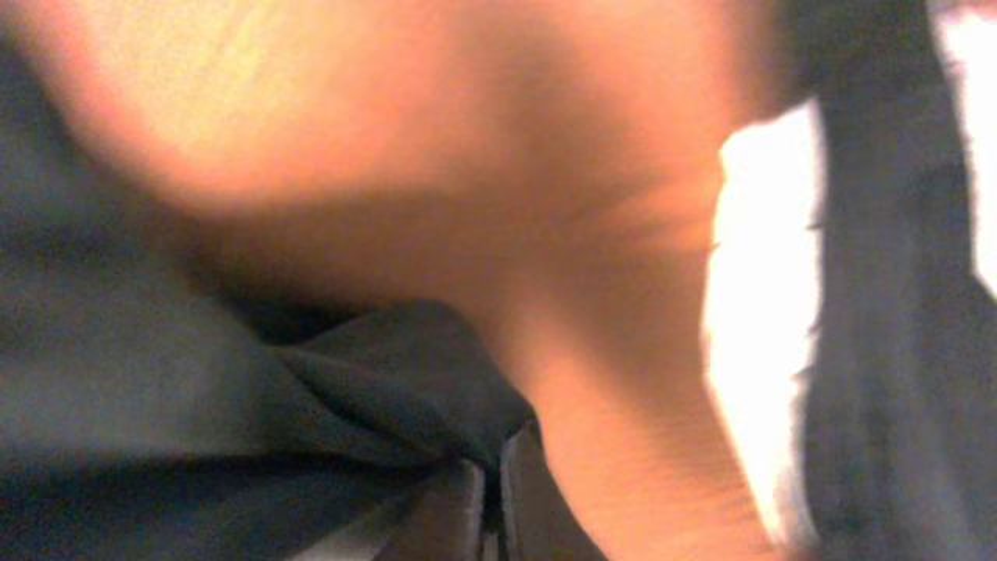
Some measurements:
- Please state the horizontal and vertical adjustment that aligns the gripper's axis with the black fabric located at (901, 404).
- 223 mm to the right / 106 mm down
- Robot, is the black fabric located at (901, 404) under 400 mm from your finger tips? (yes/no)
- yes
